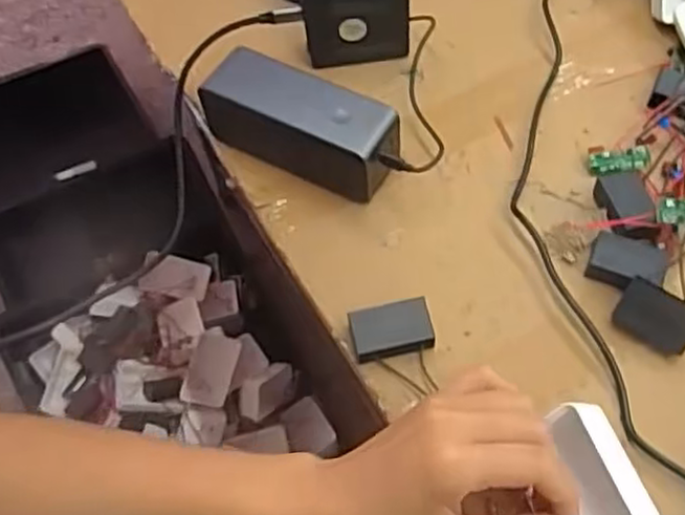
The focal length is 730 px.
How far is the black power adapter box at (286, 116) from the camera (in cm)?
49.8
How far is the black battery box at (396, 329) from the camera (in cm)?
44.5
